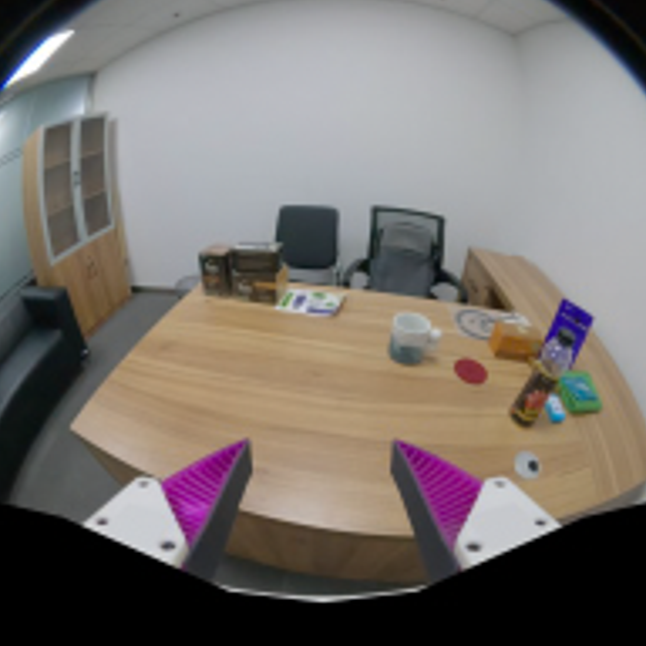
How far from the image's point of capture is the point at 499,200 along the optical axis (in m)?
1.591

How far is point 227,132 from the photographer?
1.667m

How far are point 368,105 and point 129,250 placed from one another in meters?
2.382

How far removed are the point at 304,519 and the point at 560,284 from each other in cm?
159.3

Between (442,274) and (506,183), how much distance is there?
0.894 metres

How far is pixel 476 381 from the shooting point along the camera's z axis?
61.8 centimetres

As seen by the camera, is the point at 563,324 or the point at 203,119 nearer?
the point at 563,324

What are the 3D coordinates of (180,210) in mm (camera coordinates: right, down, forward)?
(-1143, -914, 2033)

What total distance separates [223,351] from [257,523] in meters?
0.409

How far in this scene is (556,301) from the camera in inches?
41.08

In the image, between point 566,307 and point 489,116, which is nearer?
point 566,307

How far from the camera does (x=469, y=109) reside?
4.284ft

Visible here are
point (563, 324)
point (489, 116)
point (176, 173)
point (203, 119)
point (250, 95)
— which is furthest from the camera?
point (176, 173)

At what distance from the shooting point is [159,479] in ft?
1.284

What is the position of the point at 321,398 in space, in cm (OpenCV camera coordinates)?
(-0.3, 15.1, 57.6)

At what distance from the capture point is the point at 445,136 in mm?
1461

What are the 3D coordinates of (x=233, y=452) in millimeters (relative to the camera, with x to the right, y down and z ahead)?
(-43, 62, 127)

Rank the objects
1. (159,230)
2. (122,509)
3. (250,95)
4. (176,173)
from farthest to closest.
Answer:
(159,230)
(176,173)
(250,95)
(122,509)

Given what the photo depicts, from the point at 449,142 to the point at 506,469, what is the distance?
6.023 feet

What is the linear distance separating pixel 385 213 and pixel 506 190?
3.063 ft

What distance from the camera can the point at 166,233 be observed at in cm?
216.1

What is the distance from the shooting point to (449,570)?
5.4 centimetres

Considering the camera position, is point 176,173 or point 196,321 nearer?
point 196,321
